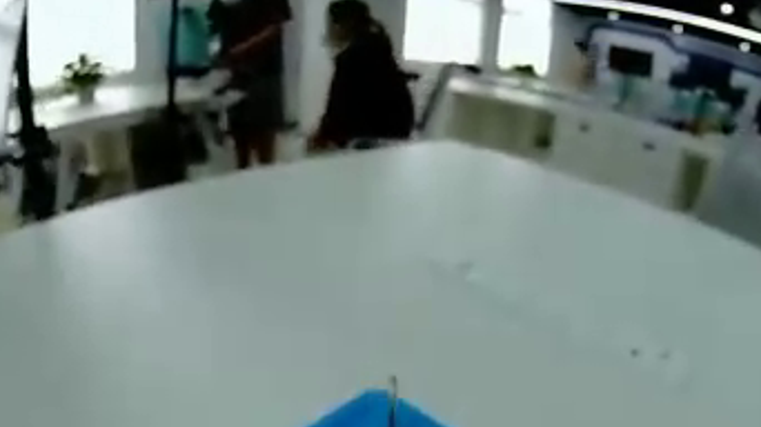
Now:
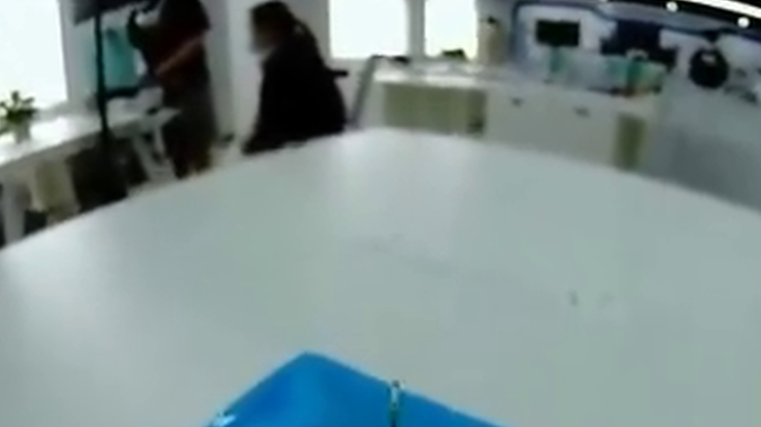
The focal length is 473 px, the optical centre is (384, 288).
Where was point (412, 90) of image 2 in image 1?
[482, 101]
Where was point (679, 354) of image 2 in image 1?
[729, 423]
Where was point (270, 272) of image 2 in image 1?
[332, 282]
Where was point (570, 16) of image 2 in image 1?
[644, 45]
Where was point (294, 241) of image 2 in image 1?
[359, 252]
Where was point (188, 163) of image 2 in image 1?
[250, 150]
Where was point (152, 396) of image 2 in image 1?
[200, 401]
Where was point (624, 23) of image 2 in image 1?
[696, 58]
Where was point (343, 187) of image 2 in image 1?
[407, 199]
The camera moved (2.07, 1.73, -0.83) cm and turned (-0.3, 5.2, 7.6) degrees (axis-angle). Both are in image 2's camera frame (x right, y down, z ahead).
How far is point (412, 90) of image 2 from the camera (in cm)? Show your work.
Match in image 1: (482, 101)
Lens distortion: too large to triangulate
Depth: about 329.1 cm
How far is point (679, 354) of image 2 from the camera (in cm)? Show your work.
Match in image 1: (729, 423)
Lens distortion: too large to triangulate
Depth: about 32.9 cm
